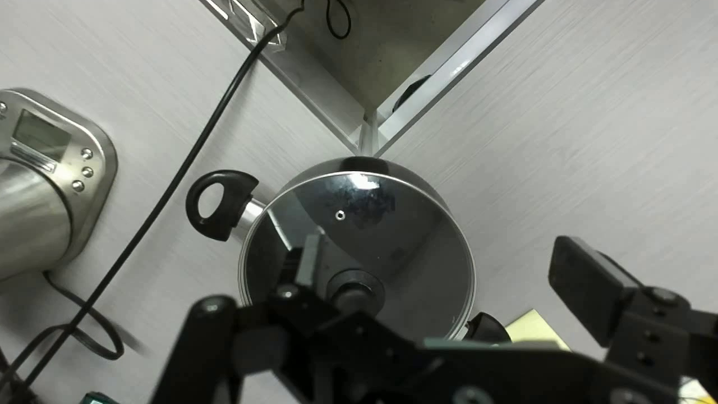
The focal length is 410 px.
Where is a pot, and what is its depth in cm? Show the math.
Pixel: (357, 211)
Endpoints: (185, 205), (473, 265)
Span in the image = √((473 − 185)² + (265 − 205)²) = 294 px
Physical span ≈ 29.4 cm
Distance = focal length × physical span ÷ span in the image = 410 × 29.4 ÷ 294 = 41.0 cm
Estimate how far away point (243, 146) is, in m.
0.495
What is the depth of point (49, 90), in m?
0.484
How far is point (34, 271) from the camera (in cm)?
52.3
